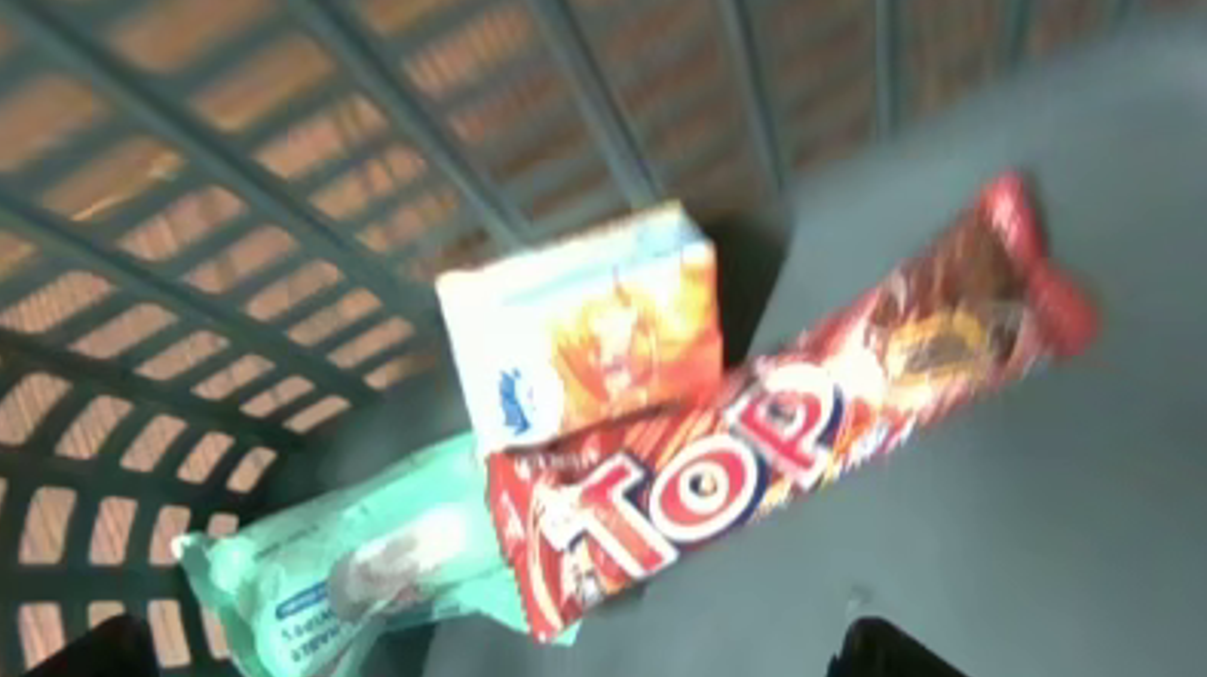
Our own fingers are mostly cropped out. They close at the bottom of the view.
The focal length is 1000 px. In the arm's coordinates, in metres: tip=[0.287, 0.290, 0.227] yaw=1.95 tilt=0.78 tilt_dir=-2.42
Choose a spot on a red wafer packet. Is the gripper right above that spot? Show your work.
Red wafer packet: pixel (638, 488)
Going straight down, the gripper lands at: (711, 621)
Offset right in the picture ≈ -0.014 m
Offset up in the picture ≈ 0.035 m
Picture right, in the arm's axes = (cos(yaw), sin(yaw)) = (cos(1.95), sin(1.95)) = (-0.370, 0.929)
Picture up, in the arm's axes = (-sin(yaw), cos(yaw)) = (-0.929, -0.370)
Move = offset right × picture right + offset up × picture up = -0.014 × (-0.370, 0.929) + 0.035 × (-0.929, -0.370) = (-0.027, -0.026) m
New position = tip + move = (0.287, 0.290) + (-0.027, -0.026) = (0.260, 0.264) m
Distance to move = √((-0.027)² + (-0.026)²) = 0.037 m
Lined up (within 0.02 m)? 0.037 ≥ 0.02, so no
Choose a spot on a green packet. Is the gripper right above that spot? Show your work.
Green packet: pixel (372, 562)
Going straight down, the gripper lands at: (711, 621)
Offset right in the picture ≈ -0.092 m
Offset up in the picture ≈ 0.015 m
Picture right, in the arm's axes = (cos(yaw), sin(yaw)) = (cos(1.95), sin(1.95)) = (-0.370, 0.929)
Picture up, in the arm's axes = (-sin(yaw), cos(yaw)) = (-0.929, -0.370)
Move = offset right × picture right + offset up × picture up = -0.092 × (-0.370, 0.929) + 0.015 × (-0.929, -0.370) = (0.020, -0.091) m
New position = tip + move = (0.287, 0.290) + (0.020, -0.091) = (0.307, 0.199) m
Distance to move = √(0.020² + (-0.091)²) = 0.093 m
Lined up (within 0.02 m)? 0.093 ≥ 0.02, so no
